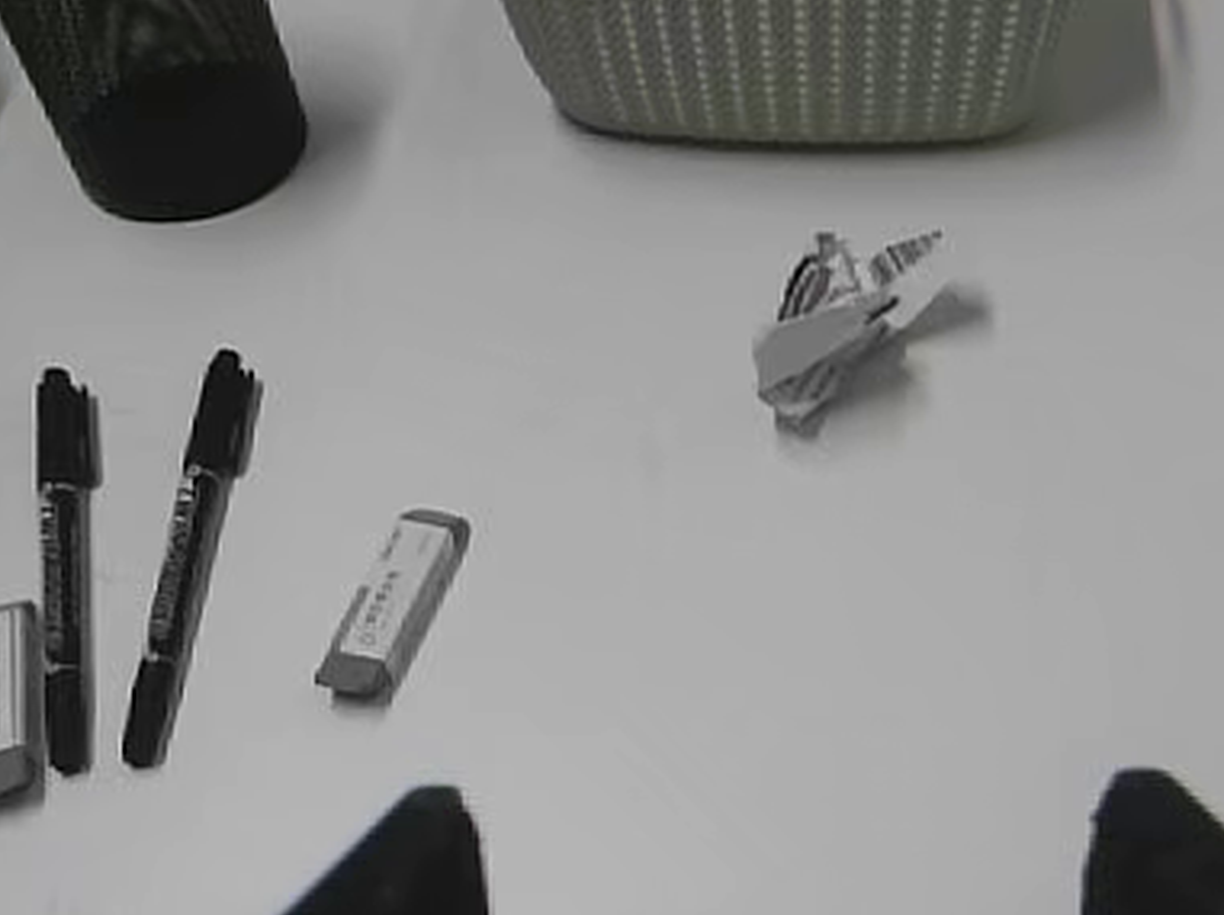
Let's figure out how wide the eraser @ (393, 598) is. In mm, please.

21 millimetres.

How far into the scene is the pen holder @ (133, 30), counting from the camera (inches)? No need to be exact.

18 inches.

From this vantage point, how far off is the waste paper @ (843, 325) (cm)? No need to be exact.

43 centimetres.

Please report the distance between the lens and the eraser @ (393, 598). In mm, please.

400 millimetres.

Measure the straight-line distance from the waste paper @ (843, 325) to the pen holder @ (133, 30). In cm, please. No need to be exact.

23 centimetres.

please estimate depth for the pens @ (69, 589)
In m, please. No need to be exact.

0.41 metres.

